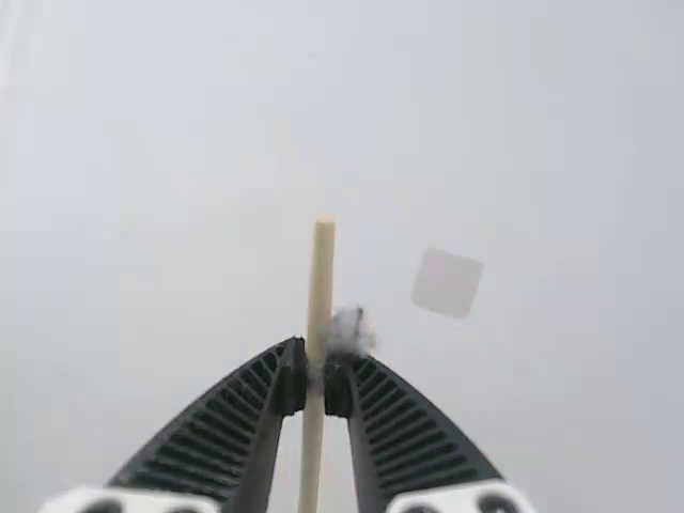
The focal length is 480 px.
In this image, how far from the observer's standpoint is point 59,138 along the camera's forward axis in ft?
1.586

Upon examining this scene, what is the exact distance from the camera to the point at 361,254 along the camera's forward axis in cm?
44.6

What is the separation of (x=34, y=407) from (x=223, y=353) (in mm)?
223

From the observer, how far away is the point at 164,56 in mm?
465

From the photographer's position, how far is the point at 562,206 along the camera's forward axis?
414mm

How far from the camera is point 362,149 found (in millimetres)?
437

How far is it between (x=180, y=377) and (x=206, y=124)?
251mm

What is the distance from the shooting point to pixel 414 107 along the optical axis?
42.9 centimetres

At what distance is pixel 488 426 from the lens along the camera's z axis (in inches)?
17.52

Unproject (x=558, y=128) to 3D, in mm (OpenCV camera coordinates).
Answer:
(175, -109, 411)

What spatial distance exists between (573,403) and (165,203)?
16.67 inches

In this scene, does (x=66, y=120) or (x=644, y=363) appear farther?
(x=66, y=120)

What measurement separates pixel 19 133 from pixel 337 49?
0.334 metres

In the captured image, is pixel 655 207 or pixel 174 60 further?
pixel 174 60

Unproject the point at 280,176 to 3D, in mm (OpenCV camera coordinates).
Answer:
(-68, -75, 452)

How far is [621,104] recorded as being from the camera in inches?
15.87

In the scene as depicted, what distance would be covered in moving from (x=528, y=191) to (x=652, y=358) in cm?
17.9

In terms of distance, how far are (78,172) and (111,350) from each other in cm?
18.1

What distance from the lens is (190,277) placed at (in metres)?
0.474

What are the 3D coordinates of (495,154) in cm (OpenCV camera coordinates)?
(12.4, -8.9, 41.9)
